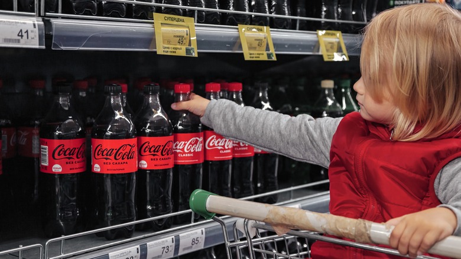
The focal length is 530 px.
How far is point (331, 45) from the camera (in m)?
1.906
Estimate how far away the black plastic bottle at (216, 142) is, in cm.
182.1
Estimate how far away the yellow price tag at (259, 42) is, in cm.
163.0
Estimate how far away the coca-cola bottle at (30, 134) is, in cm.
158.0
